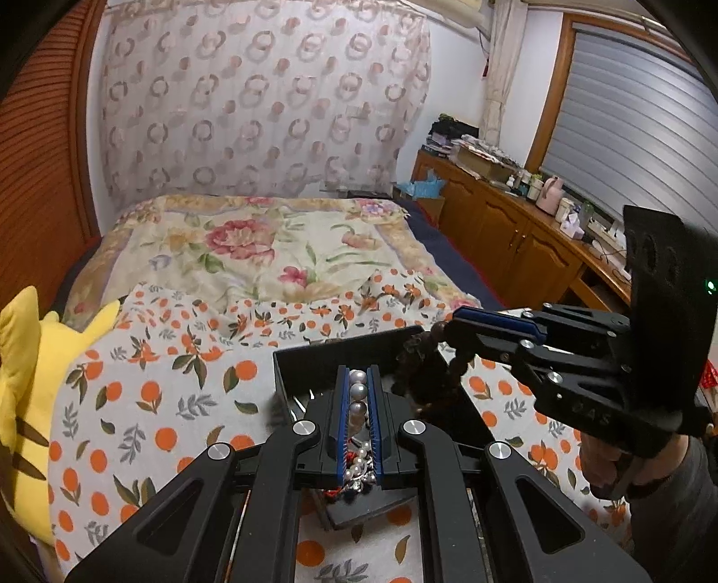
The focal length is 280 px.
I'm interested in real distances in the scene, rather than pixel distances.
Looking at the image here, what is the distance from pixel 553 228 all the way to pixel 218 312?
1.482m

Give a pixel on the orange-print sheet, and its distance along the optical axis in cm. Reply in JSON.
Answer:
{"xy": [148, 386], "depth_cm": 19.0}

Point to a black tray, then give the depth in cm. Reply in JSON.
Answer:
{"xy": [287, 372], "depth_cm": 20.1}

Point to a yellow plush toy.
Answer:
(23, 395)

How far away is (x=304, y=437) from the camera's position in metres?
0.075

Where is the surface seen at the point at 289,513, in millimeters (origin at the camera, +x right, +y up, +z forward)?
(-16, -48, 49)

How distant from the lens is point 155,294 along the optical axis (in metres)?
0.445

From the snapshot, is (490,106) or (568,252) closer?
(568,252)

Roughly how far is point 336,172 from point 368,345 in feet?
6.341

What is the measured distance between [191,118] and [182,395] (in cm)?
184.3

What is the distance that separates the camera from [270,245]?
898 mm

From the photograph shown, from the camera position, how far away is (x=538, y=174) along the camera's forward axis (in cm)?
148.6

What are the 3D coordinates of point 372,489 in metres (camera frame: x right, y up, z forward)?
(0.010, -0.133, 0.168)

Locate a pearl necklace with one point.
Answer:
(358, 397)

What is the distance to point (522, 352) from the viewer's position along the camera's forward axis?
0.119 m

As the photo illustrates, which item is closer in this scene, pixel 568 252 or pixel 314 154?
pixel 568 252

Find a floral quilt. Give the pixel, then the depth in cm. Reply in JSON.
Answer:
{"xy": [269, 251], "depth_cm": 86.8}

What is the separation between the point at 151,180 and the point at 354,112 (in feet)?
4.842

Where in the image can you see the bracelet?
(422, 368)

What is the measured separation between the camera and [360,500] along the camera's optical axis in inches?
6.30

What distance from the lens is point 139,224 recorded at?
0.767 metres

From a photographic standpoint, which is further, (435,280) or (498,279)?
(498,279)

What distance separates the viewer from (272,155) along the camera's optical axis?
1618 millimetres
